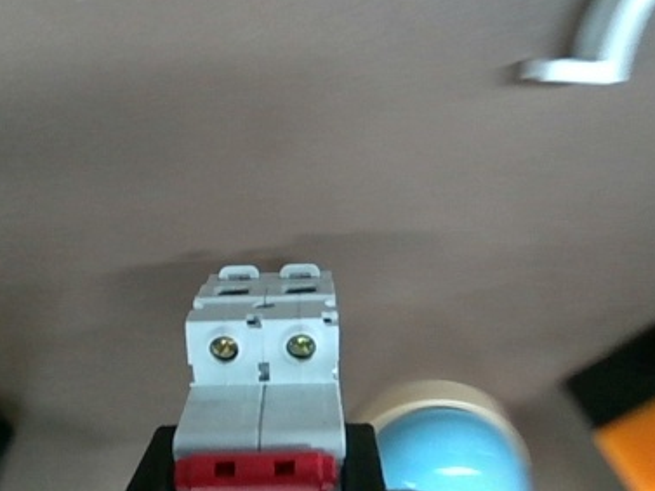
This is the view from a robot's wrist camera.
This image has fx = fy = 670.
> camera to the breaker at 261,439 distance pls
Answer in mm. Digits only.
139
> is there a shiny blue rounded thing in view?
Yes, there's one at the bottom, right of center.
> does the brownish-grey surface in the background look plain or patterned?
Plain, with soft shadows
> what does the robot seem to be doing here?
Gripping or handling a circuit breaker
